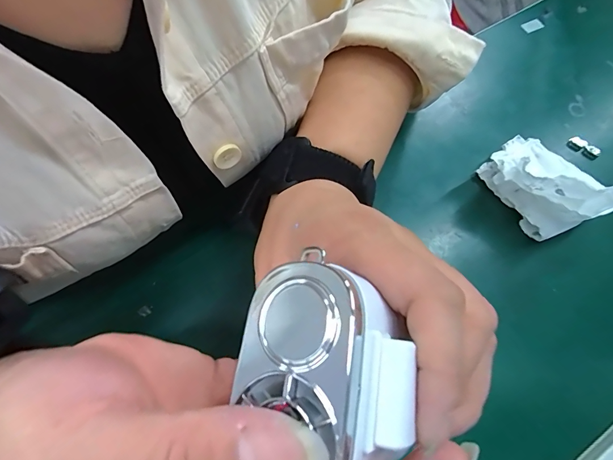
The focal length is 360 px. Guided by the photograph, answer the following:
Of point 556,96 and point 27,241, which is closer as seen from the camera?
point 27,241

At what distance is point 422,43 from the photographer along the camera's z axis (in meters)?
0.22

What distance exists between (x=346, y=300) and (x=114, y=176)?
12.5 cm

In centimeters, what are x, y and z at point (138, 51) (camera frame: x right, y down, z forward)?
(-7.1, -7.6, 15.3)

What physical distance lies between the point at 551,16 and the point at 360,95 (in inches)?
10.71

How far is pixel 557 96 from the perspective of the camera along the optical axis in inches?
12.57

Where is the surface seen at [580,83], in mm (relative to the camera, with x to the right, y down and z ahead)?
(245, -130, 318)

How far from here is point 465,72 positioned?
0.23 metres

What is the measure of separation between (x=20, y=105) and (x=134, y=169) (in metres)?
0.04

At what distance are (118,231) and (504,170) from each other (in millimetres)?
242

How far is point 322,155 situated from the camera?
0.649ft

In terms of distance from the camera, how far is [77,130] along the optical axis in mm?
145

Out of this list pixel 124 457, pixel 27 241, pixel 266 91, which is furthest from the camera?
pixel 266 91

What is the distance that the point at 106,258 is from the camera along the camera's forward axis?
0.614 ft

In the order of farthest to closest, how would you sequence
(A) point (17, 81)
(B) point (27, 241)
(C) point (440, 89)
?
(C) point (440, 89)
(B) point (27, 241)
(A) point (17, 81)

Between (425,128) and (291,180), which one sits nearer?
(291,180)

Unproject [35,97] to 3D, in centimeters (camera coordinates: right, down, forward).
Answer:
(-9.8, -4.8, 13.0)

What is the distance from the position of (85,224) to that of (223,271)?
0.367ft

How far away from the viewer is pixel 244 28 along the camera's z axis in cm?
15.6

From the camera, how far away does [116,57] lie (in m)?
0.15

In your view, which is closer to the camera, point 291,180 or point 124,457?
point 124,457

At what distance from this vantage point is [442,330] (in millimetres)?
104

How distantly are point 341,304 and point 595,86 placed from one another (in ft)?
1.20
